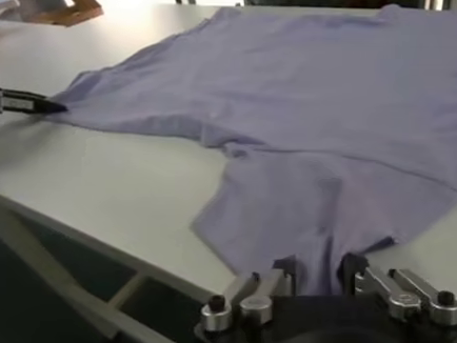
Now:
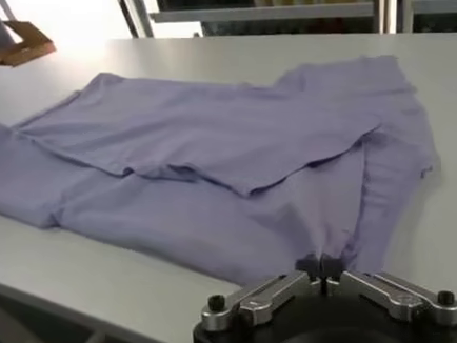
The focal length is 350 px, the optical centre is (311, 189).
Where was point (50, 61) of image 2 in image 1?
[101, 23]
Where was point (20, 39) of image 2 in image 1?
[72, 2]
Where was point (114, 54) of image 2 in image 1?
[160, 19]
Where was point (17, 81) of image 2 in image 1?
[72, 40]
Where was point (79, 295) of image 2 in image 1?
[121, 238]
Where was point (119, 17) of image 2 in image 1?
out of view
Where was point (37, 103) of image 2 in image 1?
[88, 62]
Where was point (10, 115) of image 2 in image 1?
[63, 72]
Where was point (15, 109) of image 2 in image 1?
[68, 67]
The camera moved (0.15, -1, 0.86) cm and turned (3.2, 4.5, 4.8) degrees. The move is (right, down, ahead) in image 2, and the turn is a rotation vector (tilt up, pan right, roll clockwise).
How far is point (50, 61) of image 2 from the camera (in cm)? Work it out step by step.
Match in image 1: (101, 23)
Lens distortion: small
Corrected for the turn = (101, 23) rotated by (-3.2, -4.5, -4.8) degrees = (54, 58)
Disparity in x = 54 - 50 = 4 px, too small to triangulate
Depth: about 76.0 cm
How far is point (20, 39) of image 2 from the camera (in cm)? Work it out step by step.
Match in image 1: (72, 2)
Lens distortion: small
Corrected for the turn = (72, 2) rotated by (-3.2, -4.5, -4.8) degrees = (22, 38)
Disparity in x = 22 - 20 = 2 px, too small to triangulate
Depth: about 256.1 cm
